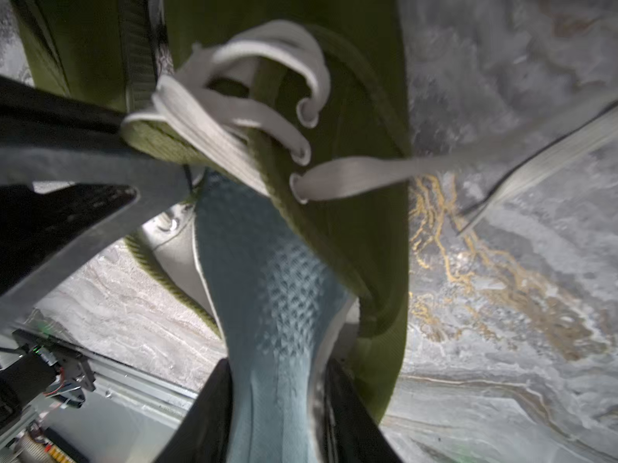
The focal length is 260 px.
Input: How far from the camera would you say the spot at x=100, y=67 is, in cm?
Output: 13.3 centimetres
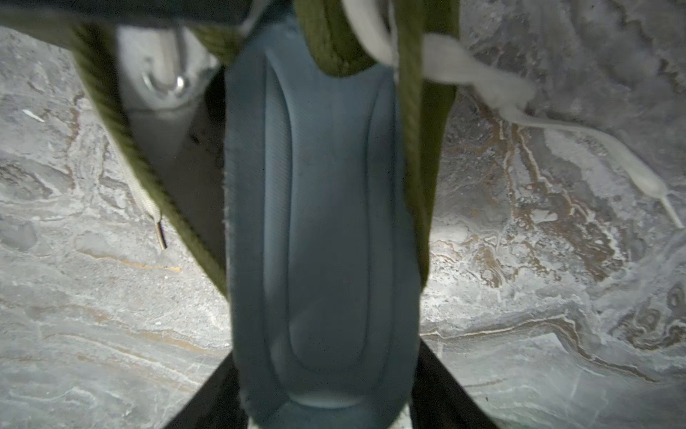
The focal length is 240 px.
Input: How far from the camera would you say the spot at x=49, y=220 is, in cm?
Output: 15.1 centimetres
